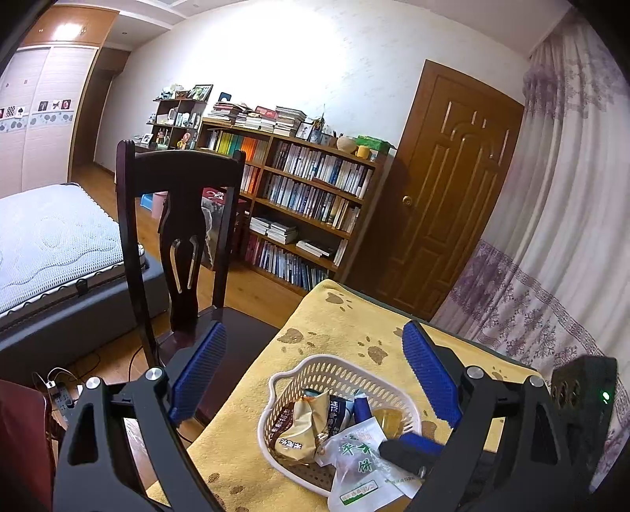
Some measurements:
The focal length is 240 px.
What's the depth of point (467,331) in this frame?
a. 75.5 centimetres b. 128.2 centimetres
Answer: b. 128.2 centimetres
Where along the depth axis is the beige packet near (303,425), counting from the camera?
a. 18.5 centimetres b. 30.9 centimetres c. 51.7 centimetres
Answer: a. 18.5 centimetres
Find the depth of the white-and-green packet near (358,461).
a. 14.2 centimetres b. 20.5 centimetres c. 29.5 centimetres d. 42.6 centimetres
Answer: a. 14.2 centimetres
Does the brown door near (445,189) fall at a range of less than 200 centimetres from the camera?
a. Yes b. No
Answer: a. Yes
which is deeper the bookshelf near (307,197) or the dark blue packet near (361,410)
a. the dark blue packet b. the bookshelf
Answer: b. the bookshelf
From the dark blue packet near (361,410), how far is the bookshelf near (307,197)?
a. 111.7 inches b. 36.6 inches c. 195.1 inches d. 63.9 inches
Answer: d. 63.9 inches
